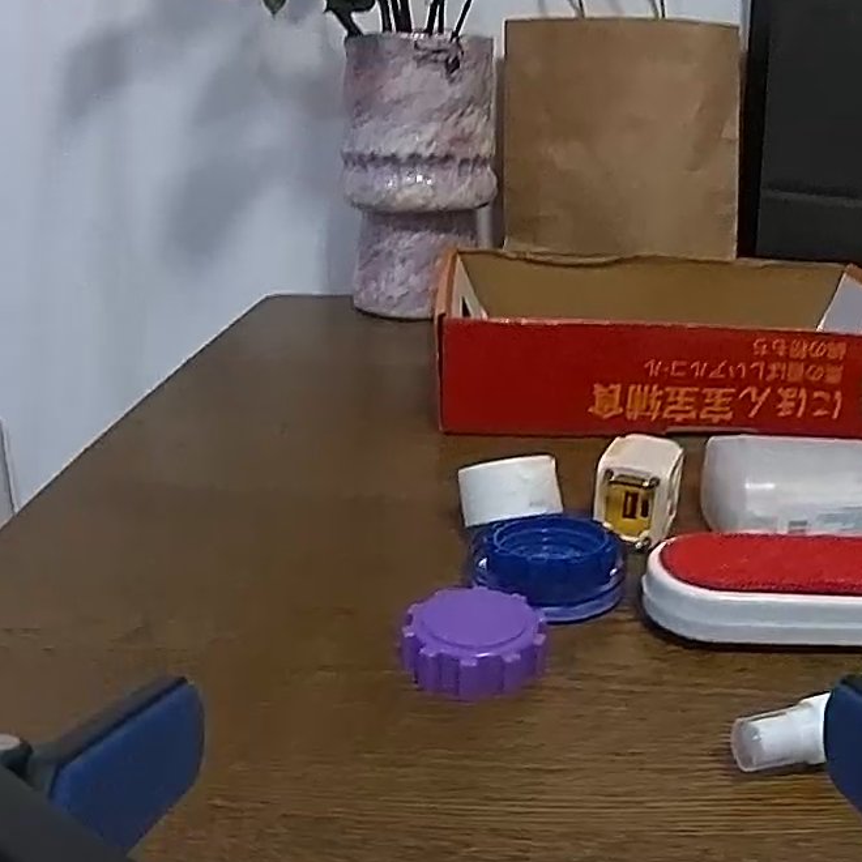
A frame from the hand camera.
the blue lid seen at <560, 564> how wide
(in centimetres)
About 6.1 centimetres
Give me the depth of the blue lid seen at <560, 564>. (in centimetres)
About 37.5 centimetres
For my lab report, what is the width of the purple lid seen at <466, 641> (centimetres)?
About 5.2 centimetres
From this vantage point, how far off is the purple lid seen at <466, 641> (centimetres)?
About 33.4 centimetres
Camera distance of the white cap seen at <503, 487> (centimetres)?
About 42.1 centimetres
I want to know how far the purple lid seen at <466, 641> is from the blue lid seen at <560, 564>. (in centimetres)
About 5.8 centimetres
